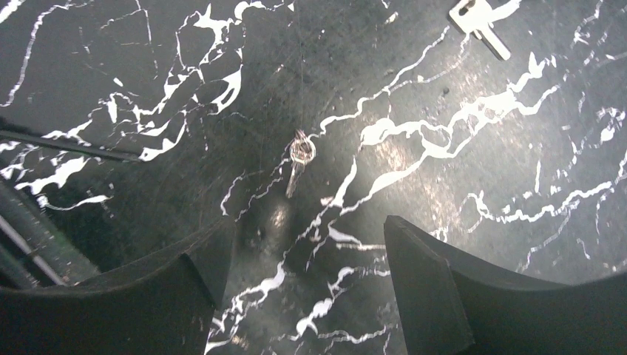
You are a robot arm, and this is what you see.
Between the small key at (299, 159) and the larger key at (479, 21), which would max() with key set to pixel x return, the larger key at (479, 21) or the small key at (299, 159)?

The larger key.

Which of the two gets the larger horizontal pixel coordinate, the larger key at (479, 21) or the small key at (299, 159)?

The larger key.

